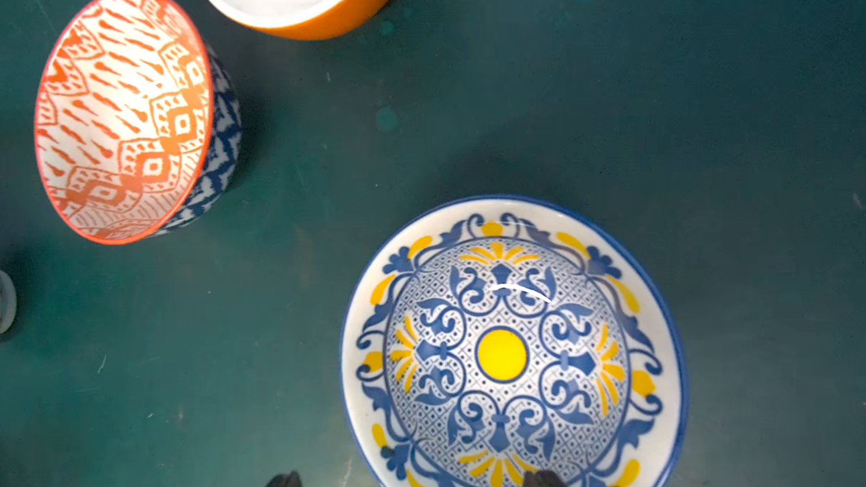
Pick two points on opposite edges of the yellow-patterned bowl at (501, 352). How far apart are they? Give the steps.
True size ≈ 12.1 cm
Edge pixels: (350, 423), (673, 326)
Apparent size = sqrt((673 - 350)^2 + (423 - 326)^2) = 337 px
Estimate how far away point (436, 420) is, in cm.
18.3
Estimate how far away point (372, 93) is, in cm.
21.9
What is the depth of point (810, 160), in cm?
16.3
